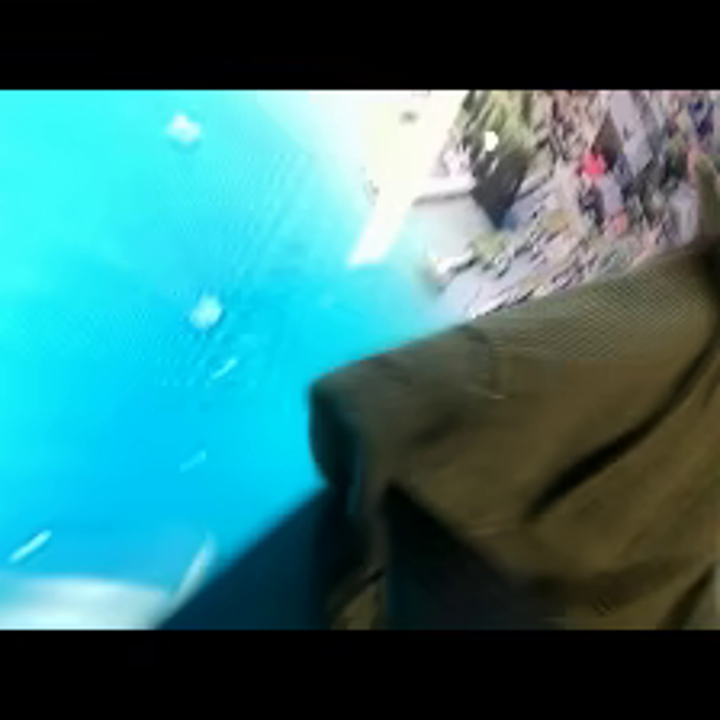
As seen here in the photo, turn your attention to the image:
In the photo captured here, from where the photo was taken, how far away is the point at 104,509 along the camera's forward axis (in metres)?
0.16

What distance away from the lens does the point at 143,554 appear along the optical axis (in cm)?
16.8

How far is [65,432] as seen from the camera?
0.484 ft

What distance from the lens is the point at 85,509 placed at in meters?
0.15

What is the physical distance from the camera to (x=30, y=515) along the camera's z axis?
0.15m

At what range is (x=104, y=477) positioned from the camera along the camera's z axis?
156mm

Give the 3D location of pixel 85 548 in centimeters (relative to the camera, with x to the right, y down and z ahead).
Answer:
(-5.1, 3.6, 15.7)

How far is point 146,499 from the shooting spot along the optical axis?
165mm

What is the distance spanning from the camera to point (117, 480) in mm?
158

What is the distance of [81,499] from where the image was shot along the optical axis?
0.15 m

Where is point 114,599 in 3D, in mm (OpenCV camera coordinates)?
(-47, 49, 165)

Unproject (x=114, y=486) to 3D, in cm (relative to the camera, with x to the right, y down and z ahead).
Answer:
(-4.5, 2.3, 15.8)
